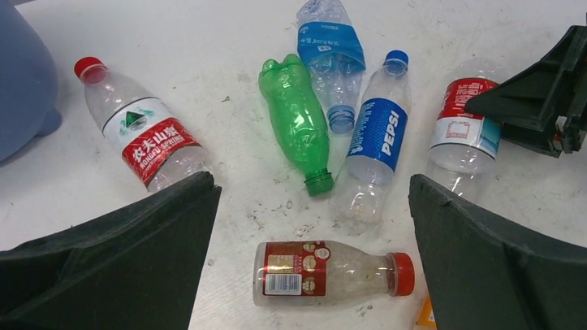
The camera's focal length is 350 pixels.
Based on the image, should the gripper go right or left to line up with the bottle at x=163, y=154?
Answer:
left
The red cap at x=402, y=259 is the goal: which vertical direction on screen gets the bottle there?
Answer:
down
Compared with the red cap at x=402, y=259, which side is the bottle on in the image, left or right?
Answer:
left
